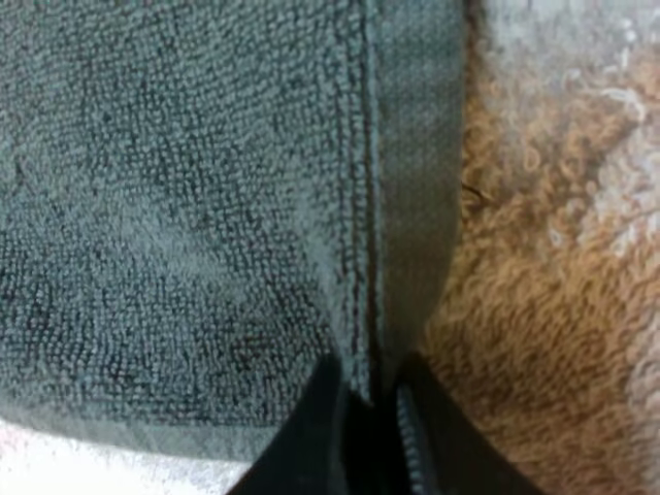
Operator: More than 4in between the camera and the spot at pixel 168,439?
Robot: yes
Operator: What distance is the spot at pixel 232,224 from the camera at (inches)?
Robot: 5.1in
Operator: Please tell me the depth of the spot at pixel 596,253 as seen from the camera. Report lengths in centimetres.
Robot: 10.0cm
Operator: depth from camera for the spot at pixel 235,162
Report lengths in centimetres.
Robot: 12.7cm
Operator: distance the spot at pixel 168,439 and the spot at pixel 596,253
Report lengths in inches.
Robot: 4.1in
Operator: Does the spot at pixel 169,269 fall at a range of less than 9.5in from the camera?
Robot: yes
